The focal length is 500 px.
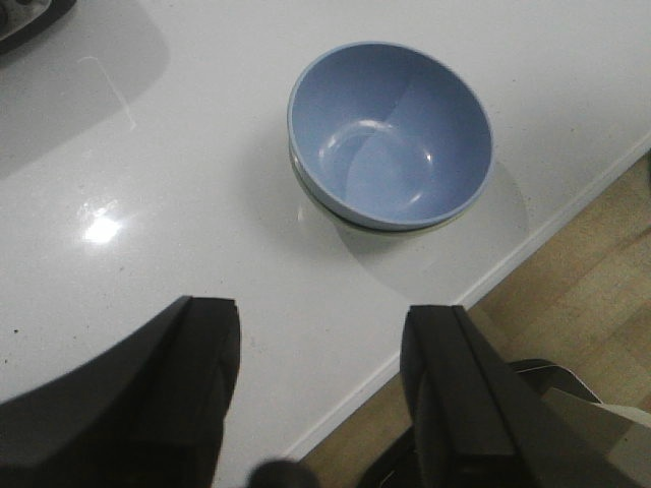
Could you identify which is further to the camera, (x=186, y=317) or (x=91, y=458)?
(x=186, y=317)

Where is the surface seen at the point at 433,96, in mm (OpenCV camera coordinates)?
(77, -89, 356)

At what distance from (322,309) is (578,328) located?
98.9 cm

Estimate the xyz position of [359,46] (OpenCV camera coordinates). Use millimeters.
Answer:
(22, -116, 332)

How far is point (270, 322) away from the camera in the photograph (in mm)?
340

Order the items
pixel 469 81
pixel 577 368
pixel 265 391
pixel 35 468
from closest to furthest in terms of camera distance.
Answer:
pixel 35 468 < pixel 265 391 < pixel 469 81 < pixel 577 368

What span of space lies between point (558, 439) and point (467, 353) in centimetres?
2.4

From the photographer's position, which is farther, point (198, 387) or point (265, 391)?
point (265, 391)

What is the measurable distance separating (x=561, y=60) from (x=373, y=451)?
84.6cm

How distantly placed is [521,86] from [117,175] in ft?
1.076

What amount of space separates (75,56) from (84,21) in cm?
3.8

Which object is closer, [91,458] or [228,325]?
[91,458]

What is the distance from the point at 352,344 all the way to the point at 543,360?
887 millimetres

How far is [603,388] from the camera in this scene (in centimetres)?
108.5

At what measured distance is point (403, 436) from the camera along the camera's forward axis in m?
1.019

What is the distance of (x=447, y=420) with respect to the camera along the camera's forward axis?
0.079 meters

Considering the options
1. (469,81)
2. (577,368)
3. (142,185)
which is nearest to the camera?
(142,185)

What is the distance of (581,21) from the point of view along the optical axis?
434 millimetres

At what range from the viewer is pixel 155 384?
0.086 m

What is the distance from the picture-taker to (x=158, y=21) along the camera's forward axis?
437 mm

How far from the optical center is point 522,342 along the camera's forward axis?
112.2cm

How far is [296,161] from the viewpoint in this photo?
295mm

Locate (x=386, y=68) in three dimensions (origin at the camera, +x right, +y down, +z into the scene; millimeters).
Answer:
(42, -107, 350)
